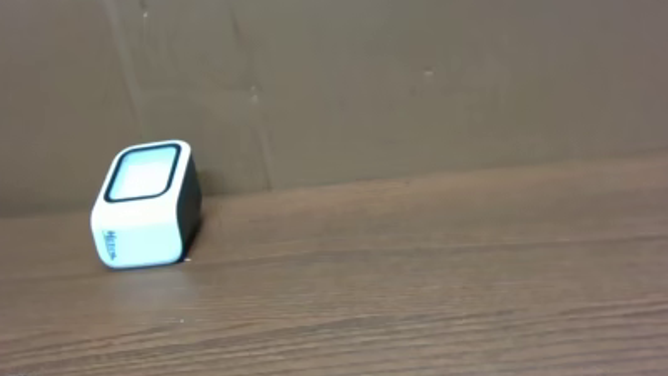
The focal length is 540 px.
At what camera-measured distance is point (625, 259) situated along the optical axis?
425mm

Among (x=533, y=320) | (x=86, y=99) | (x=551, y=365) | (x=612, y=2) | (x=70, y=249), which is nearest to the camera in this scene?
(x=551, y=365)

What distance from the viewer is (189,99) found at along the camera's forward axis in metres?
0.620

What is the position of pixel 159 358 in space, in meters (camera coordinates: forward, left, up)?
(0.392, 0.131, -0.127)

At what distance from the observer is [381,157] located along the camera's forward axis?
626 millimetres

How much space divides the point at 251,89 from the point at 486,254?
313 millimetres

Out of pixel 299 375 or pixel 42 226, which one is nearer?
pixel 299 375

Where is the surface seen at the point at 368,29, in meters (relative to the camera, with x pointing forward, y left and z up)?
(0.568, -0.034, 0.163)

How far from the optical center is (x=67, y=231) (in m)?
0.628

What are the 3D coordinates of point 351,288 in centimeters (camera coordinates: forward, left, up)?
(44.0, -1.4, -8.2)

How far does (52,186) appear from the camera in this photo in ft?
2.264

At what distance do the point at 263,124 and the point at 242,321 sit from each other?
271mm

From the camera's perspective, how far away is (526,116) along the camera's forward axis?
0.589 meters

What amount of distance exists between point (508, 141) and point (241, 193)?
0.312m

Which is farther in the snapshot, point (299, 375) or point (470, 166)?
point (470, 166)

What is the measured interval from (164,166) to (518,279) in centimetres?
35.0

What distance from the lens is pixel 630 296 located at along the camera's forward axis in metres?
0.385

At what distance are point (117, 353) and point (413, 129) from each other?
378 mm

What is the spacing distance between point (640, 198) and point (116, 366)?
0.471 meters

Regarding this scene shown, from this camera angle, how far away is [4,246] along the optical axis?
620 mm

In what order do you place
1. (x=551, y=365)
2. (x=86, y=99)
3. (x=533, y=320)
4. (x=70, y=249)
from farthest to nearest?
(x=86, y=99) → (x=70, y=249) → (x=533, y=320) → (x=551, y=365)

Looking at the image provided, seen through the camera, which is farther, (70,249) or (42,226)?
(42,226)

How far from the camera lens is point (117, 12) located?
58.6cm
